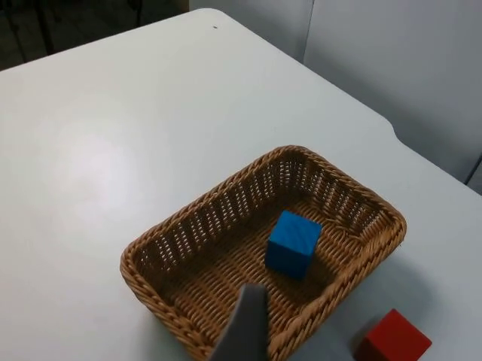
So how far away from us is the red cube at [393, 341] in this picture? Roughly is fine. 45 cm.
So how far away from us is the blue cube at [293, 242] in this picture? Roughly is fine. 51 cm.
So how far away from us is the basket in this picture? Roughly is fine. 54 cm.
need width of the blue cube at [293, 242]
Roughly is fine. It measures about 5 cm.
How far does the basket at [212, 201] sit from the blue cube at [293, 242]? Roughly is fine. ~11 cm
